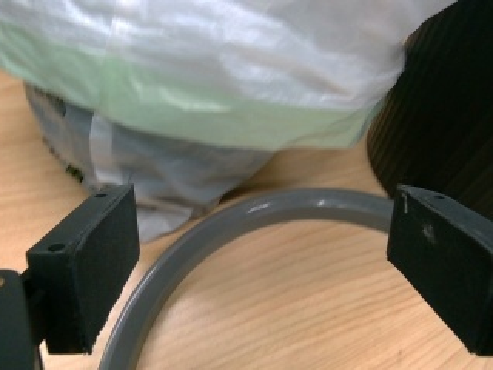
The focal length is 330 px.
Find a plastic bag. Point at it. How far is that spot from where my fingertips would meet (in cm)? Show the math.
Where the fingertips would meet: at (261, 205), depth ≈ 11.2 cm
Plastic bag: at (239, 73), depth ≈ 13.5 cm
Forward = object depth - fingertip depth = 13.5 - 11.2 = 2.3 cm
Right of the fingertips ≈ -0.7 cm
Down from the fingertips ≈ -5.2 cm
Straight-line distance = √(forward² + right² + down²) = √(2.3² + (-0.7)² + (-5.2)²) = 5.7 cm
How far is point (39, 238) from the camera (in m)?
0.206
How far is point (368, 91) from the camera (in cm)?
16.4
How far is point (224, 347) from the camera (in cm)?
17.5
